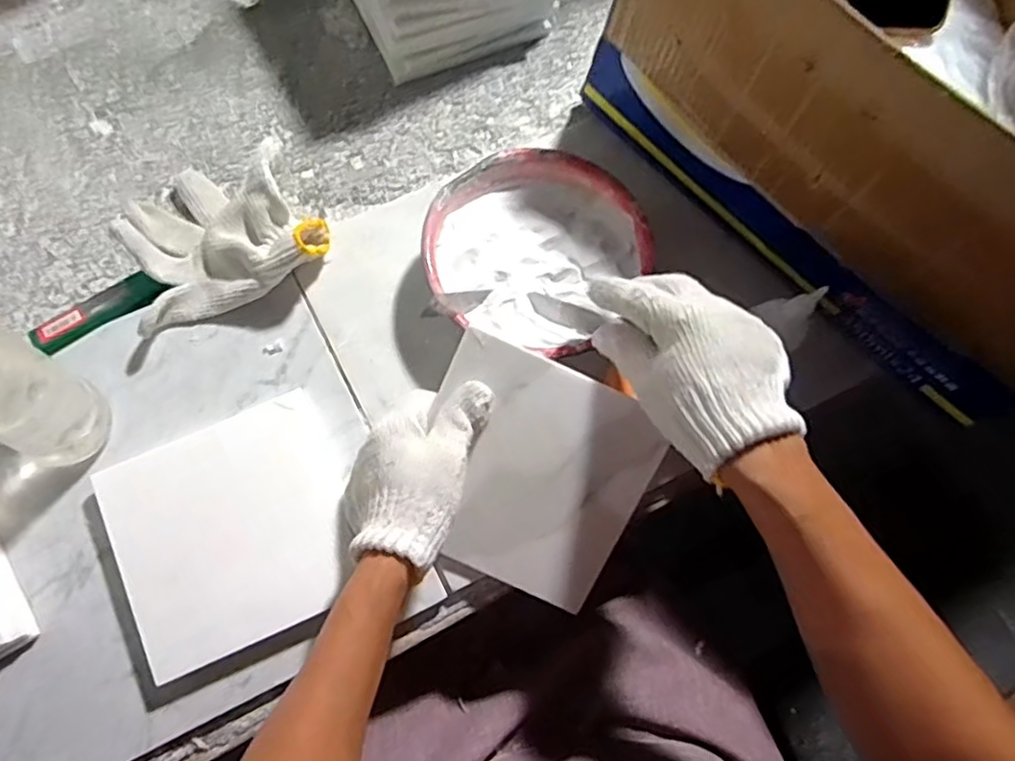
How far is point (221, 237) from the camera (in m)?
0.486
